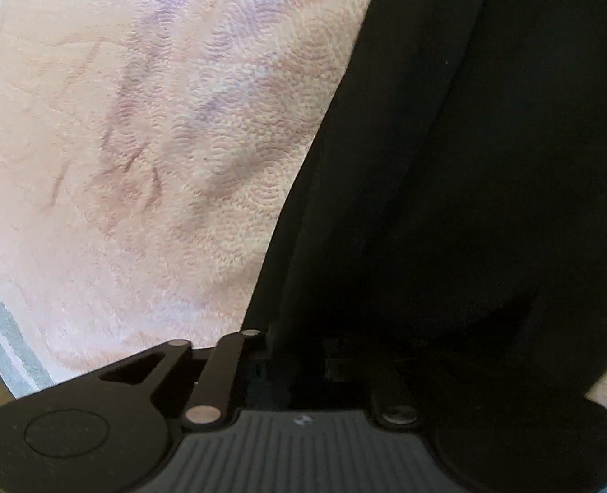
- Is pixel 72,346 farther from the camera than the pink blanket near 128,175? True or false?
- True
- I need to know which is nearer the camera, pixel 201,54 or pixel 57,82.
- Pixel 201,54
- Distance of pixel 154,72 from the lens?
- 0.173 m
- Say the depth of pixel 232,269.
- 0.170 m
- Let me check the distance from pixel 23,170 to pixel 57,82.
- 0.111 m
